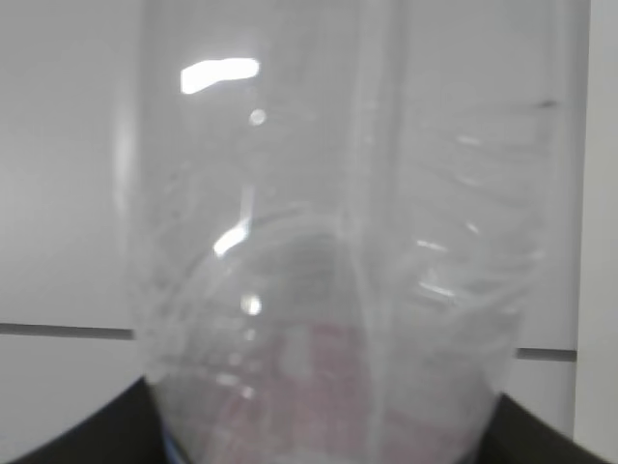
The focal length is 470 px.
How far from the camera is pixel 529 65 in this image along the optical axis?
1.153 ft

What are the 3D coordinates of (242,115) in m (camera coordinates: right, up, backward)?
(-0.049, 0.075, -0.355)

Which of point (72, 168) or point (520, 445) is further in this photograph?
point (72, 168)

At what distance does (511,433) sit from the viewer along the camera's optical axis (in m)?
0.073

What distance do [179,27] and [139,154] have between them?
95mm

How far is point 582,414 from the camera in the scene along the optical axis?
12.52 inches

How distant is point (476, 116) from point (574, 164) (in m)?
0.077

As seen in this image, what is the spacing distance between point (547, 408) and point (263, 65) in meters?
0.325

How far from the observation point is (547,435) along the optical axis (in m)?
0.073

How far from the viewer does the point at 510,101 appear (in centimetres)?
35.5

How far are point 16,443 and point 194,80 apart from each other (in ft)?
0.968

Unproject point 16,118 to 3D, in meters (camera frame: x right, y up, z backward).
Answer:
(-0.212, 0.071, -0.349)

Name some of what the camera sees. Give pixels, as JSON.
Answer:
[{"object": "clear ribbed bottle", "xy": [328, 252]}]

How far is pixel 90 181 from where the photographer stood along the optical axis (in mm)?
347

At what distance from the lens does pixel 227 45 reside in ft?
1.148

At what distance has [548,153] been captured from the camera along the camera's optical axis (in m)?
0.361

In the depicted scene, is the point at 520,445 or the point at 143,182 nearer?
the point at 520,445
